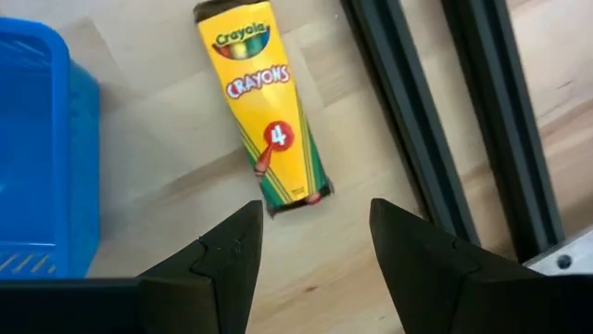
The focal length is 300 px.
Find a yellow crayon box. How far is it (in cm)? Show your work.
Pixel: (264, 102)
Opposite edges: (232, 111), (297, 89)
Size in pixels = √((297 - 232)² + (111 - 89)²) = 69 px
True size ≈ 3.4 cm
Distance = focal length × true size / size in pixels = 300 × 3.4 / 69 = 14.8 cm
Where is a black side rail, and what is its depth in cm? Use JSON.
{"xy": [435, 121], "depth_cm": 16.5}
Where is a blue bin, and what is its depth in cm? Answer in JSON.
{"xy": [38, 147], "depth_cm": 15.0}
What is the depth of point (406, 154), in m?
0.18
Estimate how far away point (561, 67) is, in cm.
18.9
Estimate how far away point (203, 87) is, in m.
0.16
